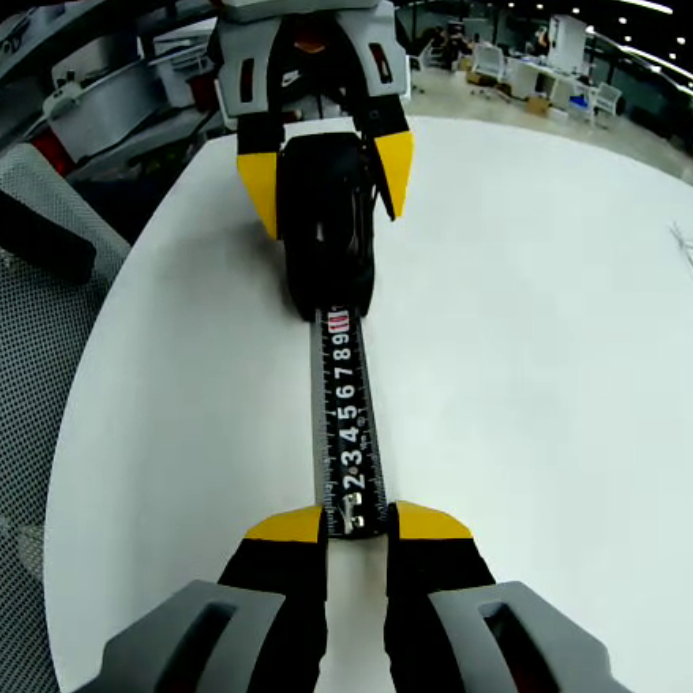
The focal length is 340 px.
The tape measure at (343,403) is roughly 0.9 in across.
